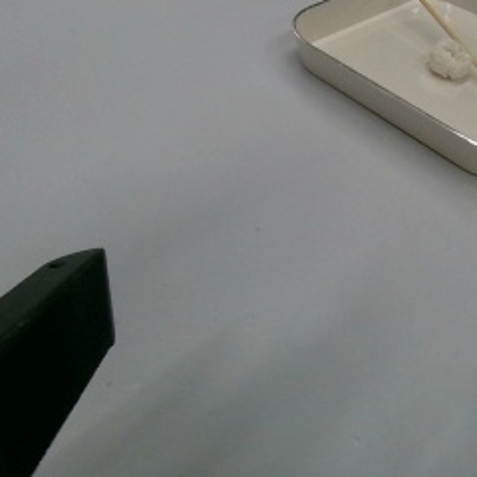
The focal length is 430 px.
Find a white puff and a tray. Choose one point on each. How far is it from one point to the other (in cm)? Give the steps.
White puff: pixel (450, 62), depth ~ 22.7 cm
Tray: pixel (366, 40), depth ~ 25.3 cm
Offset in the image plane ~ 4.5 cm
Depth offset = 25.3 - 22.7 = 2.6 cm
Total distance = sqrt(offset in the image plane**2 + depth offset**2) = sqrt(4.5**2 + 2.6**2) = 5.2 cm
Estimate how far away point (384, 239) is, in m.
0.164
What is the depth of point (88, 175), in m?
0.177
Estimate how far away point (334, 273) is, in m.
0.154
